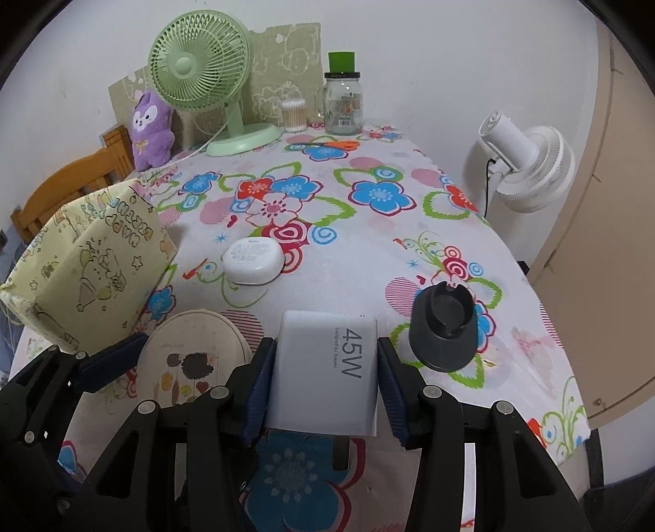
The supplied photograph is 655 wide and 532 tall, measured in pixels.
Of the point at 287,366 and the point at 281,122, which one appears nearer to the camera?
the point at 287,366

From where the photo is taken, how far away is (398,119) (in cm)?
55.3

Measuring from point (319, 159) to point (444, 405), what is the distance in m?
0.385

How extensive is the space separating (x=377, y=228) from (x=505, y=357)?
6.71 inches

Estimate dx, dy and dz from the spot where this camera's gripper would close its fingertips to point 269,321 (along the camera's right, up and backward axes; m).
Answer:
(-0.043, 0.006, -0.053)

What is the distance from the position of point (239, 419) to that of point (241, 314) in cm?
12.6

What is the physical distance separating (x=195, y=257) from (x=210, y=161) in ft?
0.989

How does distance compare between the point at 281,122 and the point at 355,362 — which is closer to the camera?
the point at 355,362

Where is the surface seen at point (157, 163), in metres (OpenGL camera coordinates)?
(-0.407, 0.285, -0.464)

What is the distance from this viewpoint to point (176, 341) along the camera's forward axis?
12.0 cm

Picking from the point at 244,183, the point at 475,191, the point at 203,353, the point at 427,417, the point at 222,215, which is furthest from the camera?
the point at 475,191

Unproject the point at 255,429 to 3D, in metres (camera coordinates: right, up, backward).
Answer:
(-0.025, -0.052, -0.075)

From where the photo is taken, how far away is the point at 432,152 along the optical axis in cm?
62.8

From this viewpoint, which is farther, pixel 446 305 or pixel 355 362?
pixel 446 305

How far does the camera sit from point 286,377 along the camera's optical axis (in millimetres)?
98

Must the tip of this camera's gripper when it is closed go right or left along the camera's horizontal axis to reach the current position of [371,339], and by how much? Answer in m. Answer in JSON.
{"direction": "right", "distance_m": 0.019}

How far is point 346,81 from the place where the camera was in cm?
37.4

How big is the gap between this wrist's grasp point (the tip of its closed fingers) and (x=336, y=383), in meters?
0.033

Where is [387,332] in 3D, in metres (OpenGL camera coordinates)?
(0.043, -0.036, -0.172)

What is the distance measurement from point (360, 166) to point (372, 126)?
0.261 m

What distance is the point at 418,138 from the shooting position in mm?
595

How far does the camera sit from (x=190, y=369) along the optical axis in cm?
11.1

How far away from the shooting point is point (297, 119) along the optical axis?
482 millimetres

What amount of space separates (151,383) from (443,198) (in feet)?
1.126

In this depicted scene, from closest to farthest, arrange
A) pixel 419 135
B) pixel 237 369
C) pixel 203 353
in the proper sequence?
pixel 237 369, pixel 203 353, pixel 419 135

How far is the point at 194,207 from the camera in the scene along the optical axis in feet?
0.995

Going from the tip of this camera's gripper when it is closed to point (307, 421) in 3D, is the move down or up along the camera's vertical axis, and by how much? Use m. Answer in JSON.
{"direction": "down", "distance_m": 0.019}
